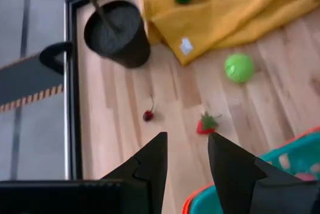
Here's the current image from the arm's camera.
Prompt: How far is it, along the gripper's heading, from the fingertips to the dark cherry at (147,116)? Give it in inches. Leave out the unit.
Response: 9.9

Prompt: Is the red strawberry at (206,124) within 1.6 inches of the gripper's line of approach?
Response: No.

Prompt: Is the green ball at (239,66) less than 6 inches from the gripper's fingertips?
Response: No.

Prompt: Which way to the dark cherry at (147,116) from the tool tip, left or right?
Response: left

Prompt: How far away along the pointing direction is the red strawberry at (206,124) from the gripper fingertips? Give it in inches. Leave out the unit.
Response: 8.0

